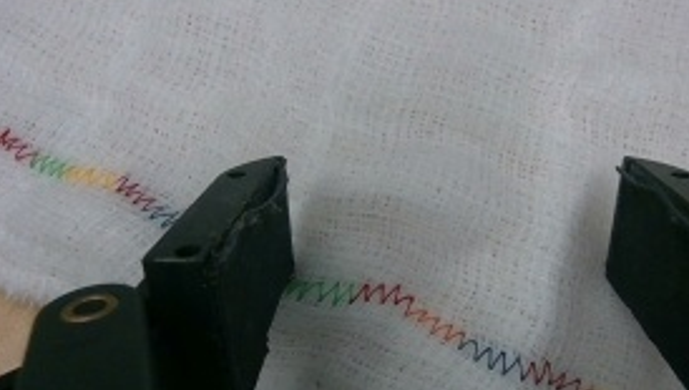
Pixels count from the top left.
**dist the point at x=539, y=212 to the point at x=16, y=328 in centimeters? Round it.**
Roughly 10 cm.

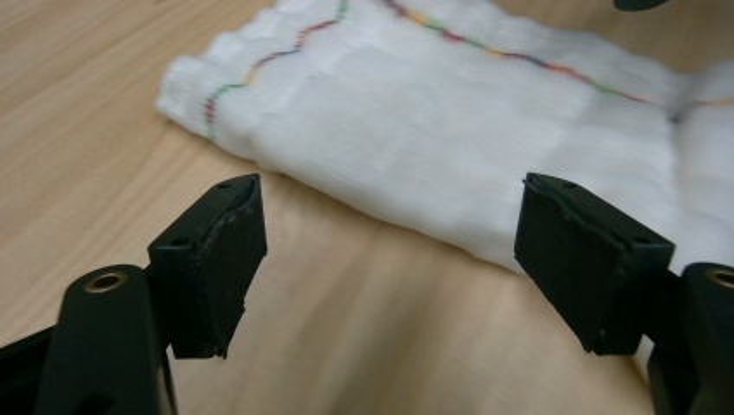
**dist the point at x=598, y=47 to the point at x=565, y=386 in centimeters? Round it.**
Roughly 15 cm.

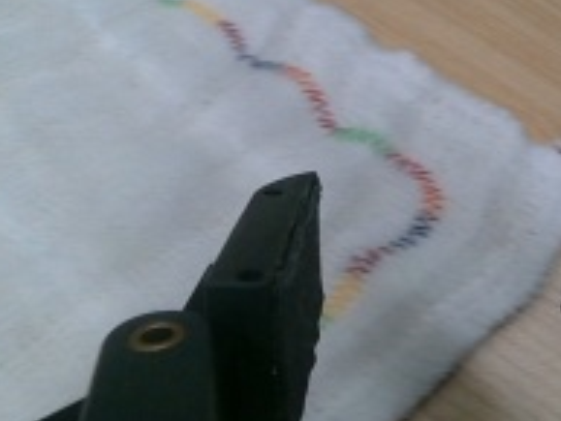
**dist the point at x=370, y=341 to the point at x=42, y=384 in centimeters? Round it.**
Roughly 7 cm.

